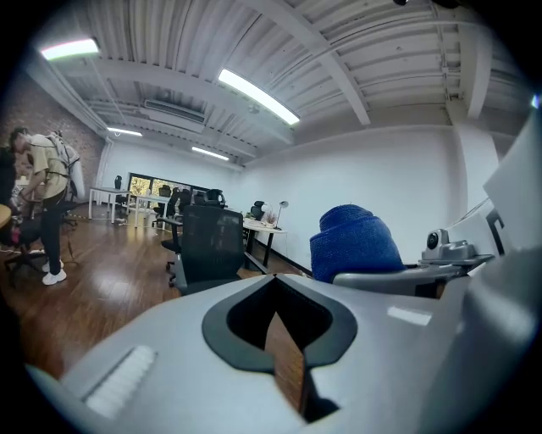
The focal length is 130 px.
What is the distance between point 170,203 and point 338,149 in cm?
424.8

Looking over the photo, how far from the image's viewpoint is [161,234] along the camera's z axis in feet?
7.74

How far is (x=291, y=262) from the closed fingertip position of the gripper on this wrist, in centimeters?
266.9

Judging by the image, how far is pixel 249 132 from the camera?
319.8 cm

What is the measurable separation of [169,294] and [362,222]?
1.65m

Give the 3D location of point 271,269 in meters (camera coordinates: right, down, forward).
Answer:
(-0.001, 1.001, 2.174)

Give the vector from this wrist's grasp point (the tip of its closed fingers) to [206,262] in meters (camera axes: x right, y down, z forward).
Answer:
(-0.477, 0.302, 0.721)

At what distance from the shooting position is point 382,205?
149.6cm

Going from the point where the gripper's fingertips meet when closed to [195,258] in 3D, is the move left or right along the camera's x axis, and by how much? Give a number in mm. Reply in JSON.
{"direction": "left", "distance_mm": 529}

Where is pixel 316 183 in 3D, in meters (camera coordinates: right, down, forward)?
(0.876, -0.576, 2.400)

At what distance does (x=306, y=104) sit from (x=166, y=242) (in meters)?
3.03

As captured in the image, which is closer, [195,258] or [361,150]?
[195,258]

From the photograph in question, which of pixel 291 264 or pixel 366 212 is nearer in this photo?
pixel 366 212

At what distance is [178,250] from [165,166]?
4424 mm

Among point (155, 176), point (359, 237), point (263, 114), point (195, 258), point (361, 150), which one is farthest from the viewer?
point (155, 176)

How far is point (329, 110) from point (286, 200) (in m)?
2.06

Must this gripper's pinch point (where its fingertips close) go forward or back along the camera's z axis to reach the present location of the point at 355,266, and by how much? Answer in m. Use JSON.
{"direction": "back", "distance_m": 0.022}

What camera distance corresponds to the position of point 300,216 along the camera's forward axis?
2.59 metres

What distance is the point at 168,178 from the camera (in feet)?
12.83

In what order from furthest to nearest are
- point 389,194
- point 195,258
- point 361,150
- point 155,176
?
point 155,176
point 361,150
point 389,194
point 195,258

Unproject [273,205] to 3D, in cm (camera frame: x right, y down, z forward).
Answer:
(6.3, -18.8, 322.7)

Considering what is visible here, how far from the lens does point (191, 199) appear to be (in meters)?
4.54

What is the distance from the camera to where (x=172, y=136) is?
3346 millimetres

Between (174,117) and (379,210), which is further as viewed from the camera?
(174,117)

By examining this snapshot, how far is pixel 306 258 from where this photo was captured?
7.585 ft

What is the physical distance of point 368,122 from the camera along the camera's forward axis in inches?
56.73

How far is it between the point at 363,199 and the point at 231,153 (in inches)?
184.24
